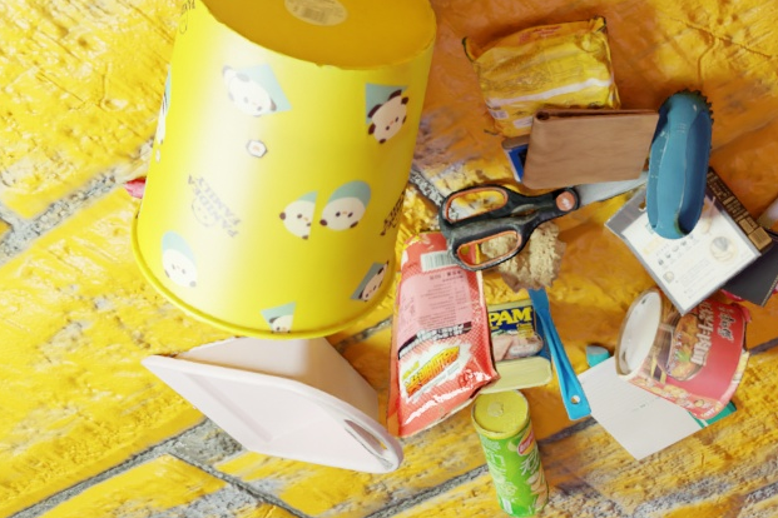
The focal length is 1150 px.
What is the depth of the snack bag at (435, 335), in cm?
114.2
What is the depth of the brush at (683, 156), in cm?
106.6
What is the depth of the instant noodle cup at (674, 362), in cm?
127.3
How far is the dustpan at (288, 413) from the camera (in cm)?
130.5
